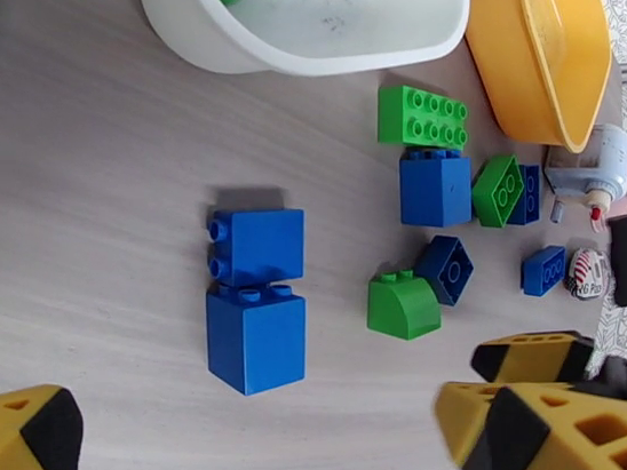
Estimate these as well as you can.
Is it accurate to tell a viewer of this photo that the blue brick at (255, 325) sits on the left side of the green brick at (404, 310)? Yes.
Going left to right through the image, is the green brick at (404, 310) the first of the blue brick at (255, 325) and the green brick at (404, 310) you would count? No.
